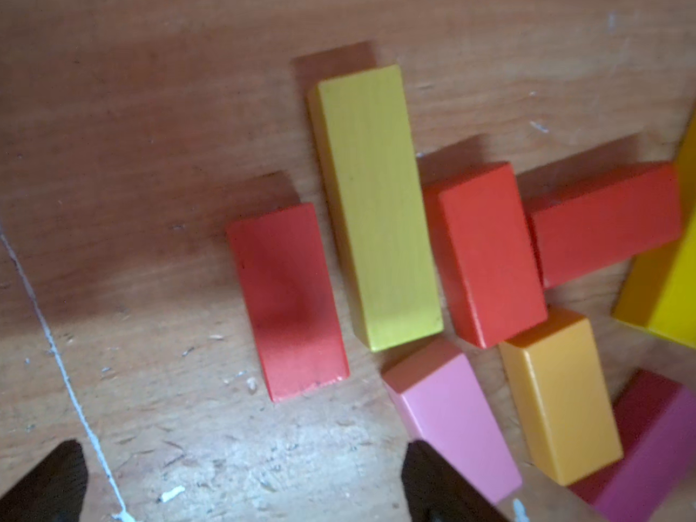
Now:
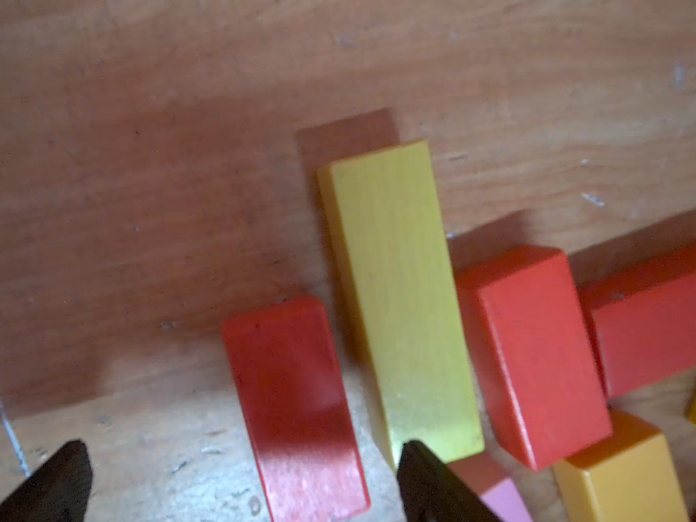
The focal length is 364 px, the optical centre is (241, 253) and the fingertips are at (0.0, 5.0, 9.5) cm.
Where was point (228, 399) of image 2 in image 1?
[230, 293]
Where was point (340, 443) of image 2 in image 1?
[326, 327]
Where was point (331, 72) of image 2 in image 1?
[320, 8]
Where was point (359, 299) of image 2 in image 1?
[342, 201]
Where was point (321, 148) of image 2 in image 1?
[311, 75]
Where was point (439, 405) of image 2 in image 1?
[406, 292]
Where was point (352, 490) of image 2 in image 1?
[336, 363]
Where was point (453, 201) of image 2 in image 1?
[422, 124]
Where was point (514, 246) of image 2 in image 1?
[472, 165]
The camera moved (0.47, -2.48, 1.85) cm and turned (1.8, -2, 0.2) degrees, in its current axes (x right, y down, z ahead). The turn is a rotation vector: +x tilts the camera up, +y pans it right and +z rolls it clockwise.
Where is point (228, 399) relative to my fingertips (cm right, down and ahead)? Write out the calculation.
In image 1: (230, 293)
Lens distortion: small
Without the rotation = (230, 293) rotated by (-1.8, 2, -0.2) degrees = (243, 305)
Shift in y = 305 − 399 = -94 px
Pixels from centre = 305 − 253 = 52 px
Depth = (focal length × move down − pixels from centre × move ahead) / shift = (364 × (-2.48) − 52 × 1.85) / (-94) = (-902.72 − 96.2) / (-94) = -998.92 / (-94) = 10.6 cm
Right of the camera ≈ -0.4 cm
Down from the camera ≈ 4.0 cm
Offset = (right, down, depth) − fingertips = (-0.4, 4.0, 10.6) − (0.0, 5.0, 9.5) = (-0.4, -1.0, 1.1) cm
If I closed now, would that point be between the fingertips? maybe
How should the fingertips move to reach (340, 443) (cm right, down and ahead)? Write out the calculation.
In image 1: (326, 327)
Lens distortion: small
Without the rotation = (326, 327) rotated by (-1.8, 2, -0.2) degrees = (340, 339)
Shift in y = 339 − 443 = -104 px
Pixels from centre = 339 − 253 = 86 px
Depth = (focal length × move down − pixels from centre × move ahead) / shift = (364 × (-2.48) − 86 × 1.85) / (-104) = (-902.72 − 159.1) / (-104) = -1061.82 / (-104) = 10.2 cm
Right of the camera ≈ 2.8 cm
Down from the camera ≈ 5.0 cm
Offset = (right, down, depth) − fingertips = (2.8, 5.0, 10.2) − (0.0, 5.0, 9.5) = (2.8, 0.0, 0.7) cm
If I closed now, would that point be between the fingertips? maybe
